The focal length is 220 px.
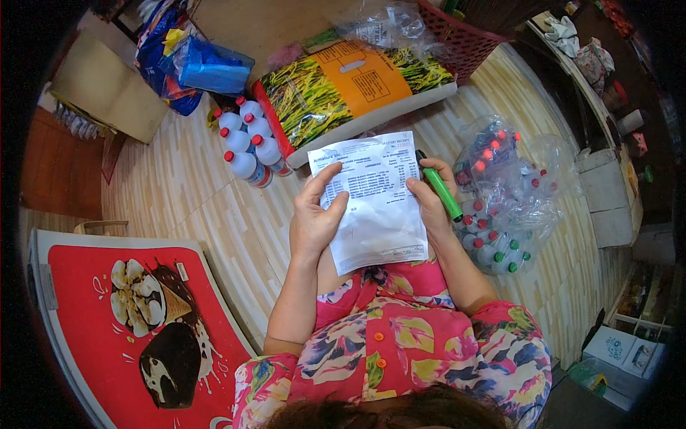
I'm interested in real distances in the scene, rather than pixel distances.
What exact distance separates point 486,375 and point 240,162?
0.726m

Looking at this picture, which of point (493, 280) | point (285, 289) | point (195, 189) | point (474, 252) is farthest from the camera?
point (195, 189)

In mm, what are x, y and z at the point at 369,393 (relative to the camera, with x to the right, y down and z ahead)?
(16, 209, 190)

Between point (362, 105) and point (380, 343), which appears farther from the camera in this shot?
point (362, 105)

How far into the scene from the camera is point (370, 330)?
0.271 meters

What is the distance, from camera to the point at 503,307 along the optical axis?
25.7 cm

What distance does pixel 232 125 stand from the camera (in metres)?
0.626

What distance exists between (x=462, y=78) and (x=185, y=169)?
1.333 meters

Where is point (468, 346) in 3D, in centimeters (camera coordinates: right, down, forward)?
(14.1, 16.7, 20.9)

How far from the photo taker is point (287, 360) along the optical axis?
267 millimetres

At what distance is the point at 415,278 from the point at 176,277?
2.237ft

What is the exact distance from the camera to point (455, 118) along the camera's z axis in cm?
80.0

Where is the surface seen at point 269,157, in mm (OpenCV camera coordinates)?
(-256, -166, 602)

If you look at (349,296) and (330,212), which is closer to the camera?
(330,212)

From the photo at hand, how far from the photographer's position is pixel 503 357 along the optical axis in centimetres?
16.6

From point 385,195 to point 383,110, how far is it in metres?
0.373

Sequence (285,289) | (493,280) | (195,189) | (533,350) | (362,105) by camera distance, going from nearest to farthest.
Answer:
(533,350)
(285,289)
(362,105)
(493,280)
(195,189)

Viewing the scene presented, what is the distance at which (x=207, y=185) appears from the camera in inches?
31.40

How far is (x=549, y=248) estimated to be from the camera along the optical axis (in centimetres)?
72.4

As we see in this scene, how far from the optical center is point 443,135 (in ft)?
2.568

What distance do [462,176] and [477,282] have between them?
1.582ft

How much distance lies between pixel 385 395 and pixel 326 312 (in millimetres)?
212

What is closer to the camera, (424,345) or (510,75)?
(424,345)
